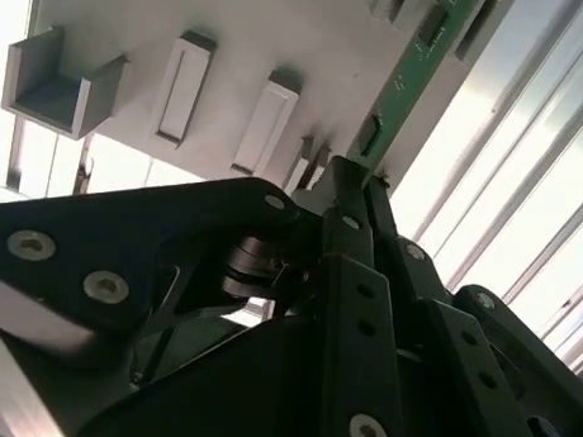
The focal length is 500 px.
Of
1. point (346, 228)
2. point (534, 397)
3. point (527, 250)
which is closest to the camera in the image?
point (534, 397)

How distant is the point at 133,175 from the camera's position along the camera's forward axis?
12.10 inches

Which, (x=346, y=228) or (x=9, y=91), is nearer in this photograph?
(x=346, y=228)

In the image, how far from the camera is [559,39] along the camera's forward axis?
240 mm

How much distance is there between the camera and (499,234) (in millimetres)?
301

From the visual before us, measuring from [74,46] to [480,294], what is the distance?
0.24m

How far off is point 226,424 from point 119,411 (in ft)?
0.04

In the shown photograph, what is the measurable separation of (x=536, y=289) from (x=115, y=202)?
11.86 inches

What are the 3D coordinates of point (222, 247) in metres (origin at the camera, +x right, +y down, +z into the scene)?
(-0.015, 0.006, 0.108)

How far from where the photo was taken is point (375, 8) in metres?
0.22

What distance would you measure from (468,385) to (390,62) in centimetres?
20.0

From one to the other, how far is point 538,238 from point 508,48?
0.392 feet

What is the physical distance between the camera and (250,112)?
10.60 inches

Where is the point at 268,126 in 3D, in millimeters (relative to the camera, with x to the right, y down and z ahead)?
(-12, -48, 264)

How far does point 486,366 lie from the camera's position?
87mm

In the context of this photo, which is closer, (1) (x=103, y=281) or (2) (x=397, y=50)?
(1) (x=103, y=281)

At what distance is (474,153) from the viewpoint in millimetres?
276

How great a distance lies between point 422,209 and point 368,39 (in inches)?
4.20

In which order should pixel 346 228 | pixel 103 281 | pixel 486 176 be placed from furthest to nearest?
1. pixel 486 176
2. pixel 346 228
3. pixel 103 281

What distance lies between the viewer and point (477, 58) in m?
0.24

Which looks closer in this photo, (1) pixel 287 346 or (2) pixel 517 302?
(1) pixel 287 346

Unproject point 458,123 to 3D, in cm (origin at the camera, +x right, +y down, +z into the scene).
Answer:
(9.0, -5.2, 26.7)

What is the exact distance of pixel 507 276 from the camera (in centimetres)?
31.6
